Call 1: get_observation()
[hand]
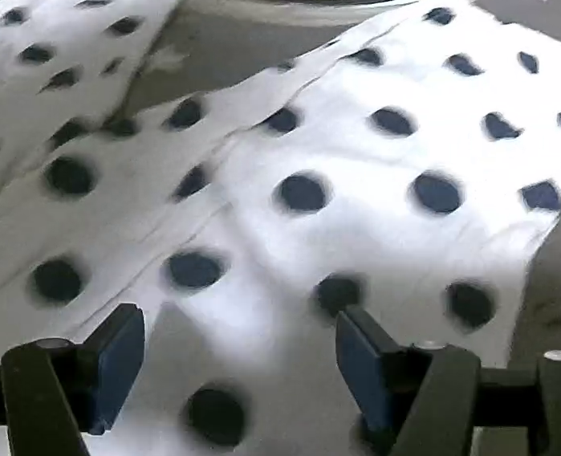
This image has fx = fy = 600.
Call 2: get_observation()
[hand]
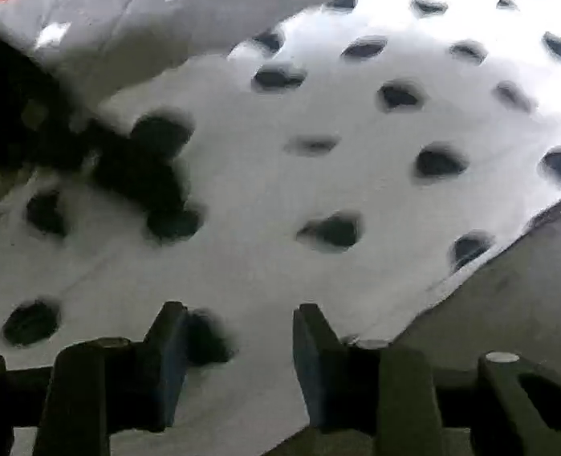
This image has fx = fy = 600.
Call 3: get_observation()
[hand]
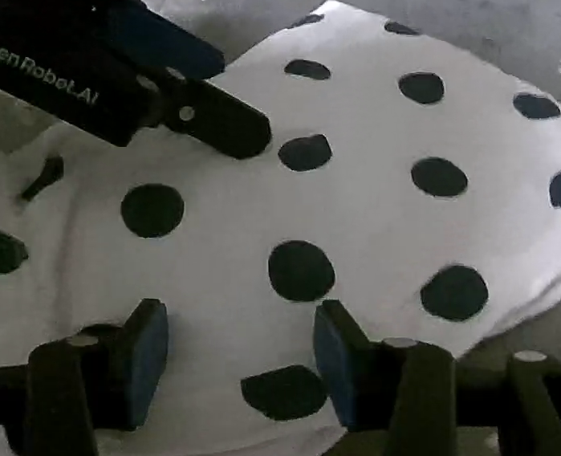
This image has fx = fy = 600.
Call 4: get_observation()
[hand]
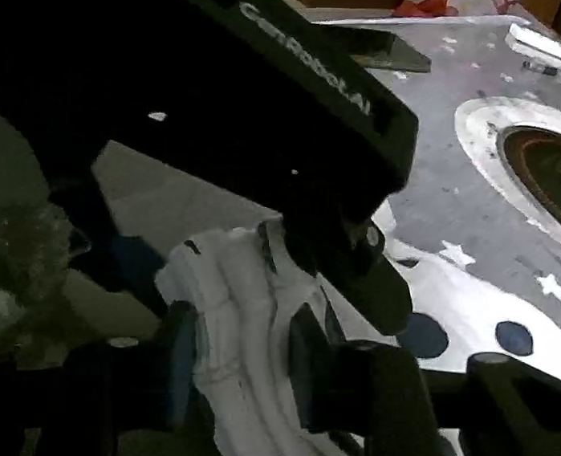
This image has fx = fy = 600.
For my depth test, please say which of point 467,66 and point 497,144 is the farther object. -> Point 467,66.
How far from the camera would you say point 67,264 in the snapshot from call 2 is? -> Roughly 0.201 metres.
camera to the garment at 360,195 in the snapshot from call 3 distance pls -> Roughly 0.187 metres.
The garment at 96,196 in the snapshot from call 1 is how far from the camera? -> Roughly 0.217 metres.
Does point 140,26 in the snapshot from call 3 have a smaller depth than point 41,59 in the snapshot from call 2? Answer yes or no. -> Yes.
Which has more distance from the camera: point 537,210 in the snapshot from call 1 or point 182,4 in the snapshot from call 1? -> Point 182,4 in the snapshot from call 1.
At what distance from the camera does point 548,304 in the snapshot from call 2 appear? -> Roughly 0.206 metres.
